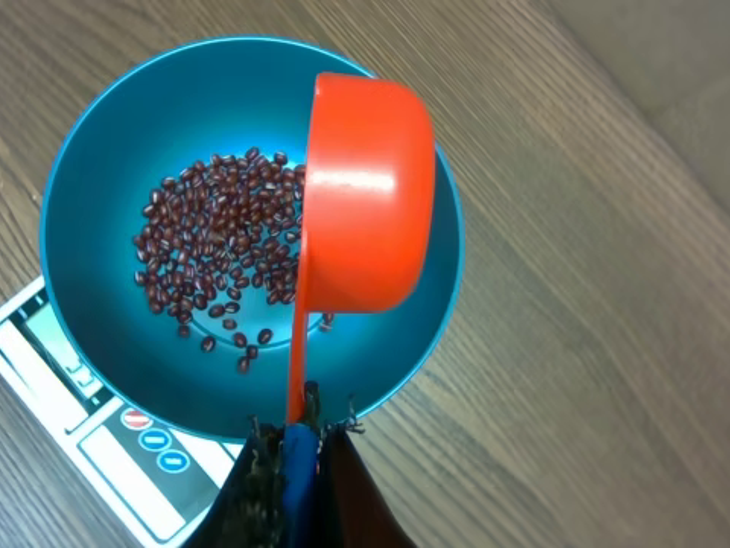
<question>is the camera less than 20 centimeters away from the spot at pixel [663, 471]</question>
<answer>No.</answer>
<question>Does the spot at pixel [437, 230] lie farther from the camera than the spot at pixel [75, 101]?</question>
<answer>No.</answer>
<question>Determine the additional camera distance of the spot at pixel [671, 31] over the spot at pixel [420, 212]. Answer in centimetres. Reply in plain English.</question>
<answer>The depth gap between the spot at pixel [420, 212] and the farther spot at pixel [671, 31] is 22.5 centimeters.</answer>
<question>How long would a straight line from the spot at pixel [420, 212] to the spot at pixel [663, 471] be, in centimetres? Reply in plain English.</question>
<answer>The distance separating the spot at pixel [420, 212] and the spot at pixel [663, 471] is roughly 31.5 centimeters.</answer>
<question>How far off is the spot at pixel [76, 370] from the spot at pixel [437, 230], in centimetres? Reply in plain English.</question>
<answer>The Euclidean distance from the spot at pixel [437, 230] to the spot at pixel [76, 370] measures 19.4 centimeters.</answer>
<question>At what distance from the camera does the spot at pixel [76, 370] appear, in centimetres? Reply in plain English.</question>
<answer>In this image, the depth of the spot at pixel [76, 370] is roughly 24.0 centimeters.</answer>
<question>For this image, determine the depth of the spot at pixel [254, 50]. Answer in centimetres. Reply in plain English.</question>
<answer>Along the camera's viewing axis, the spot at pixel [254, 50] is 20.9 centimeters out.</answer>
